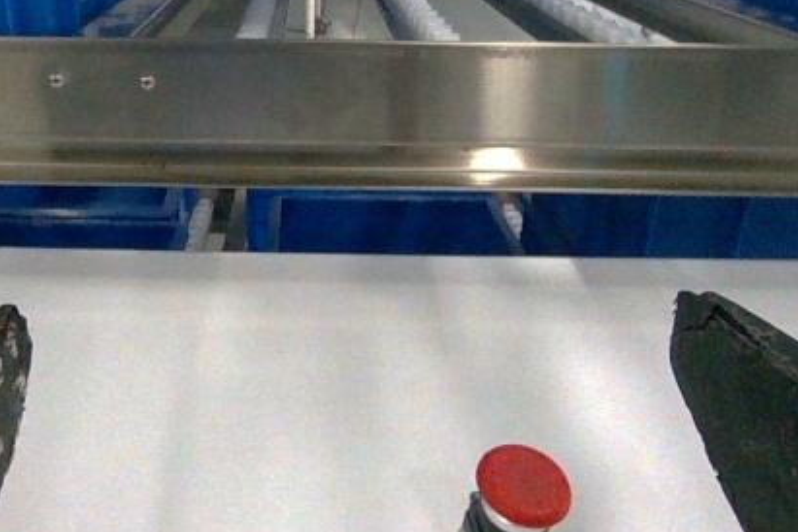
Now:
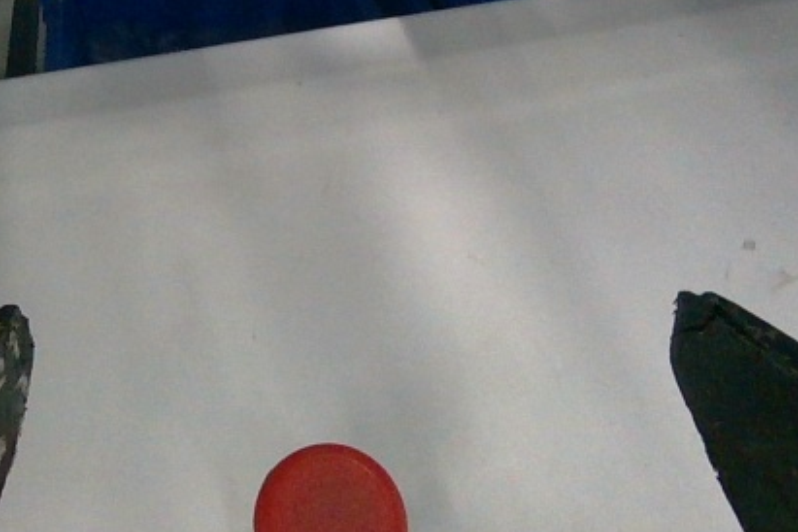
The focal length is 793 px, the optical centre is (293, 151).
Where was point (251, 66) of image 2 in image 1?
[461, 272]
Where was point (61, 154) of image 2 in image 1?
[328, 304]
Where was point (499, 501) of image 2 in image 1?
out of view
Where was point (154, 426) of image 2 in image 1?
[386, 474]
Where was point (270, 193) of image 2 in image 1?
[472, 351]
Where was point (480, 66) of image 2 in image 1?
[632, 297]
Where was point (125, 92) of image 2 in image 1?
[372, 274]
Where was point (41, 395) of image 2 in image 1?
[311, 441]
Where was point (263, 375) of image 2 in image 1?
[462, 459]
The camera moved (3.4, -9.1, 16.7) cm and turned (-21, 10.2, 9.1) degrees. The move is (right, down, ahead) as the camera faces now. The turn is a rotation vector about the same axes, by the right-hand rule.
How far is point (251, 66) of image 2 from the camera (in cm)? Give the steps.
Match in image 1: (461, 272)
Lens distortion: small
Corrected for the turn = (461, 272) rotated by (21, -10.2, -9.1) degrees = (311, -38)
Parallax in y = -38 - 66 = -104 px
Pixels from centre = -38 - 151 = -189 px
Depth = (focal length * move down - pixels from centre * move ahead) / parallax = (793 * (-9.1) - (-189) * 16.7) / (-104) = (-7216.3 - (-3156.3)) / (-104) = -4060 / (-104) = 39.0 cm
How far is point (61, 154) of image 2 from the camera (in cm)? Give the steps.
Match in image 1: (328, 304)
Lens distortion: small
Corrected for the turn = (328, 304) rotated by (21, -10.2, -9.1) degrees = (186, 14)
Parallax in y = 14 - 154 = -140 px
Pixels from centre = 14 - 151 = -137 px
Depth = (focal length * move down - pixels from centre * move ahead) / parallax = (793 * (-9.1) - (-137) * 16.7) / (-140) = (-7216.3 - (-2287.9)) / (-140) = -4928.4 / (-140) = 35.2 cm
